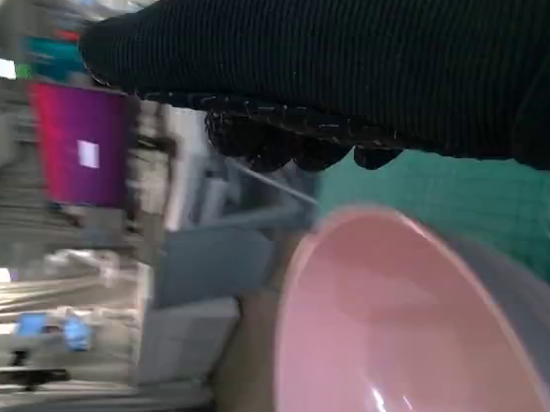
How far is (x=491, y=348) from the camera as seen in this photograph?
0.576ft

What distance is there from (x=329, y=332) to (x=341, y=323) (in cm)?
1.0

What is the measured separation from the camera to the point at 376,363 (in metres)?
0.23

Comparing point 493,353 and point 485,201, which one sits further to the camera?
point 485,201

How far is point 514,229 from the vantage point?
0.26 metres

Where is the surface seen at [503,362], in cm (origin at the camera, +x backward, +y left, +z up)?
(-17.1, -9.8, -6.7)

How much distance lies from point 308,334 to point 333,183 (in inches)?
10.97

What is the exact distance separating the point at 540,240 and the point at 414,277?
4.18 inches

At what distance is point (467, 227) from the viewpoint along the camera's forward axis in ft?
0.96

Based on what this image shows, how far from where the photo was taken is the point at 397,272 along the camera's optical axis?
0.644 feet

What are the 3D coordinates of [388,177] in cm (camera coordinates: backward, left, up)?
(-38.7, -11.0, 2.8)

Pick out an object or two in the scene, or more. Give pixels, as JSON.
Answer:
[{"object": "glove", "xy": [347, 63]}]

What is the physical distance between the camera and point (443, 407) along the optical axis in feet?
0.65

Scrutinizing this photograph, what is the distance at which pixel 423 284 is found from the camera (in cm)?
19.2

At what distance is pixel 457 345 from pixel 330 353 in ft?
0.24

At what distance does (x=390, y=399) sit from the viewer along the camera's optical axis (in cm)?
22.1

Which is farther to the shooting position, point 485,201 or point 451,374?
point 485,201
